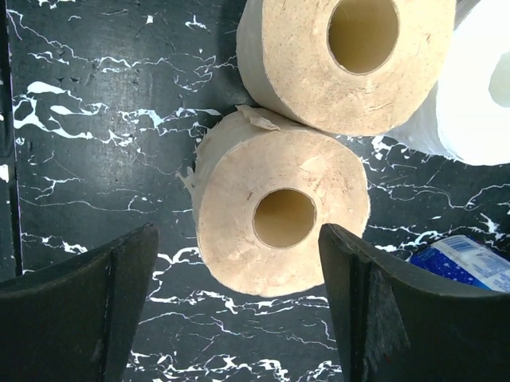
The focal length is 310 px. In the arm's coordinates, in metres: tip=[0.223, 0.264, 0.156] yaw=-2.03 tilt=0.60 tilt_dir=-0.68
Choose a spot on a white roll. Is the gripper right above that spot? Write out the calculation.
White roll: pixel (460, 123)
Spot straight below the gripper: (231, 204)
Offset right in the image ≈ 0.145 m
Offset up in the image ≈ 0.045 m
Image right, in the arm's axes = (cos(yaw), sin(yaw)) = (cos(-2.03), sin(-2.03)) = (-0.443, -0.896)
Image up, in the arm's axes = (-sin(yaw), cos(yaw)) = (0.896, -0.443)
Move = offset right × image right + offset up × image up = 0.145 × (-0.443, -0.896) + 0.045 × (0.896, -0.443) = (-0.024, -0.150) m
Goal = tip + move = (0.223, 0.264) + (-0.024, -0.150) = (0.199, 0.114) m
Length of the move = √((-0.024)² + (-0.150)²) = 0.152 m
Lined up (within 0.02 m)? 0.152 ≥ 0.02, so no
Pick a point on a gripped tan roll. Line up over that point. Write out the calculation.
Gripped tan roll: pixel (272, 179)
Spot straight below the gripper: (231, 204)
Offset right in the image ≈ 0.023 m
Offset up in the image ≈ 0.014 m
Image right, in the arm's axes = (cos(yaw), sin(yaw)) = (cos(-2.03), sin(-2.03)) = (-0.443, -0.896)
Image up, in the arm's axes = (-sin(yaw), cos(yaw)) = (0.896, -0.443)
Move = offset right × image right + offset up × image up = 0.023 × (-0.443, -0.896) + 0.014 × (0.896, -0.443) = (0.002, -0.027) m
Goal = tip + move = (0.223, 0.264) + (0.002, -0.027) = (0.225, 0.237) m
Length of the move = √(0.002² + (-0.027)²) = 0.027 m
Already lined up (within 0.02 m)? 0.027 ≥ 0.02, so no
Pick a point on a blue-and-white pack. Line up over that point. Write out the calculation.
Blue-and-white pack: pixel (456, 258)
Spot straight below the gripper: (231, 204)
Offset right in the image ≈ 0.236 m
Offset up in the image ≈ -0.096 m
Image right, in the arm's axes = (cos(yaw), sin(yaw)) = (cos(-2.03), sin(-2.03)) = (-0.443, -0.896)
Image up, in the arm's axes = (-sin(yaw), cos(yaw)) = (0.896, -0.443)
Move = offset right × image right + offset up × image up = 0.236 × (-0.443, -0.896) + (-0.096) × (0.896, -0.443) = (-0.191, -0.169) m
Goal = tip + move = (0.223, 0.264) + (-0.191, -0.169) = (0.032, 0.095) m
Length of the move = √((-0.191)² + (-0.169)²) = 0.255 m
Already lined up (within 0.02 m)? 0.255 ≥ 0.02, so no
